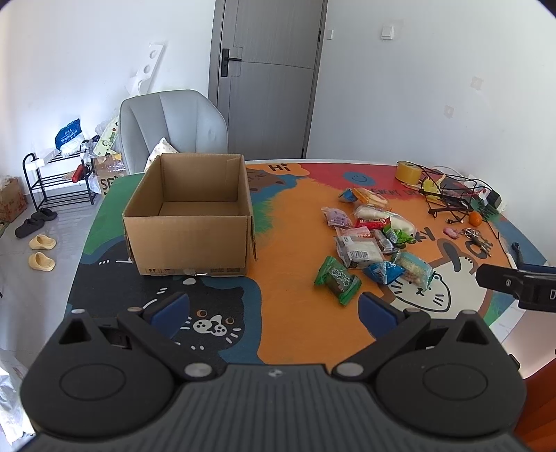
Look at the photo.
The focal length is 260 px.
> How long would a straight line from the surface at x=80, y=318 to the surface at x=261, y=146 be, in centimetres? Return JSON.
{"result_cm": 224.8}
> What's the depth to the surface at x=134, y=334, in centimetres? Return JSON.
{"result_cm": 7.1}
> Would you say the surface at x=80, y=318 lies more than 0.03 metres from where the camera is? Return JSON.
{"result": true}
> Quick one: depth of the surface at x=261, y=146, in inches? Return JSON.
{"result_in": 85.8}
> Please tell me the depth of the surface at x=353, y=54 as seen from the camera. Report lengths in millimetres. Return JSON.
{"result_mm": 1400}
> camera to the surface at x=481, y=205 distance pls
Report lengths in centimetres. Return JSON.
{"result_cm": 70.4}
